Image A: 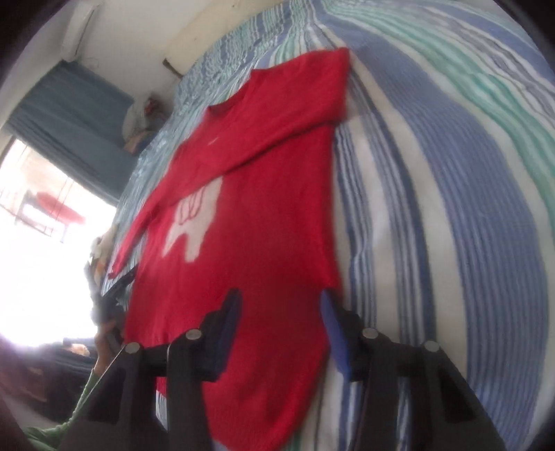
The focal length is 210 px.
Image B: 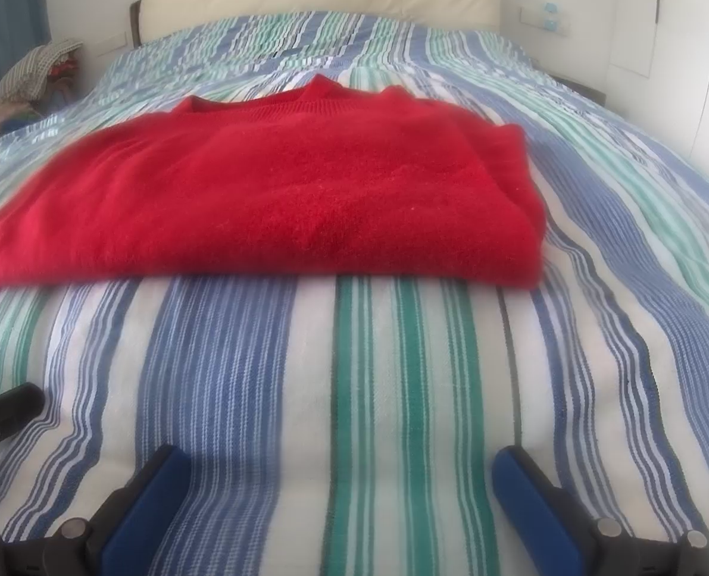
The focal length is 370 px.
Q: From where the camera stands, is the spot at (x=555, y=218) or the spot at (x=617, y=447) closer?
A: spot at (x=617, y=447)
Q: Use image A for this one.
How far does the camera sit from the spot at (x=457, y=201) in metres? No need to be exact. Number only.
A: 0.08
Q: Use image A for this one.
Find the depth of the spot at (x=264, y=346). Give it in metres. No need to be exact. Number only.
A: 0.12
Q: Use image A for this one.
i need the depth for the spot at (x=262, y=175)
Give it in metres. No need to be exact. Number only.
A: 0.17
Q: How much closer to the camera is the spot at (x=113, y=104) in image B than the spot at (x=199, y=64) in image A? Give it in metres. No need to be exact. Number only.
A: 0.46
